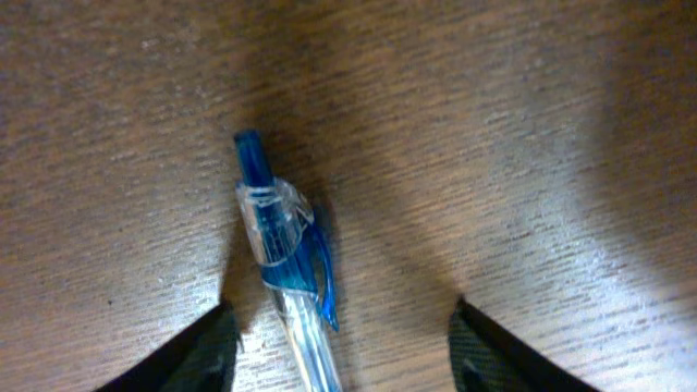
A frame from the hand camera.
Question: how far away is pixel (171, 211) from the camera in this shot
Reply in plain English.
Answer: Pixel (171, 211) sits 0.083 metres from the camera.

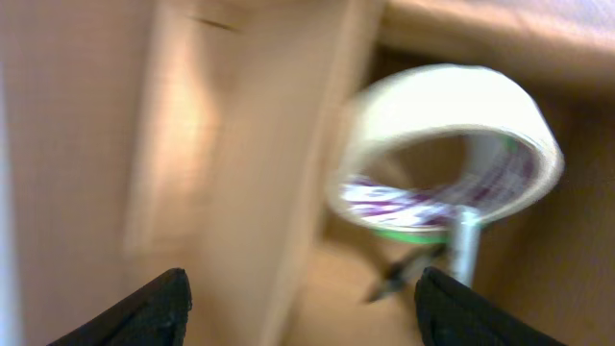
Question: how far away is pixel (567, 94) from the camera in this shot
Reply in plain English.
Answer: Pixel (567, 94) sits 0.168 metres from the camera.

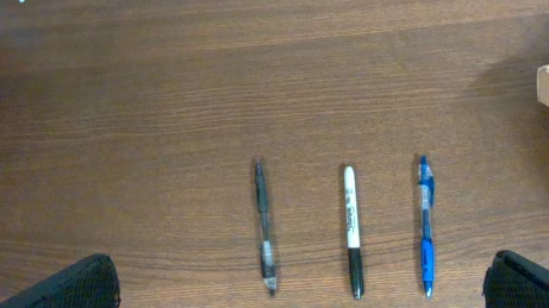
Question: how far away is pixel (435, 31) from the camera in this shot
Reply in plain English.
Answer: Pixel (435, 31) sits 0.454 metres from the camera.

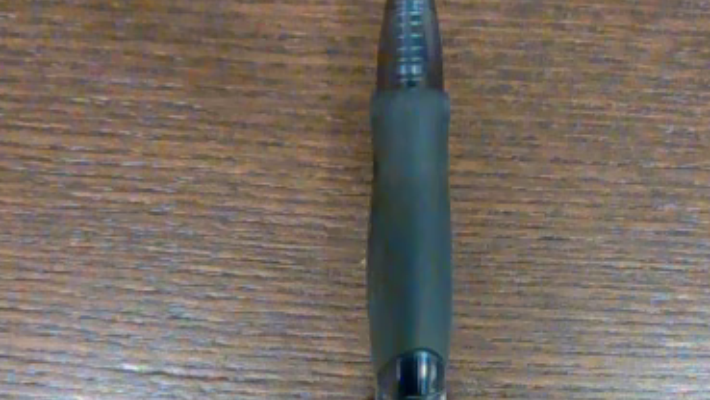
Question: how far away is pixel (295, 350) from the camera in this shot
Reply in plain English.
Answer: Pixel (295, 350) sits 0.096 metres from the camera.

